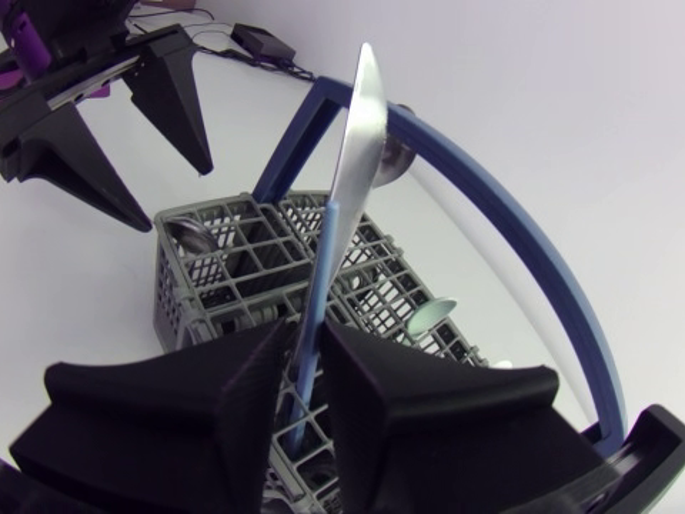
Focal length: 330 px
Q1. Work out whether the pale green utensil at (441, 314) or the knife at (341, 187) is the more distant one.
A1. The pale green utensil.

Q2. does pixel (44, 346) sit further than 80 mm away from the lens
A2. Yes.

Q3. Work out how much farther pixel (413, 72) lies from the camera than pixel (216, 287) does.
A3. 478 mm.

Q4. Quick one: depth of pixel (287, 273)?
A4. 168 mm.

